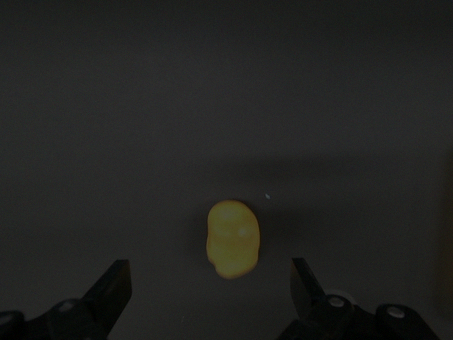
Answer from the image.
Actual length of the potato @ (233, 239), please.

End to end, the potato @ (233, 239) spans about 93 mm.

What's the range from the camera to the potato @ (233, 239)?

Judging by eye, the potato @ (233, 239) is 304 mm from the camera.

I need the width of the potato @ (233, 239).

Edge to edge, the potato @ (233, 239) spans 62 mm.

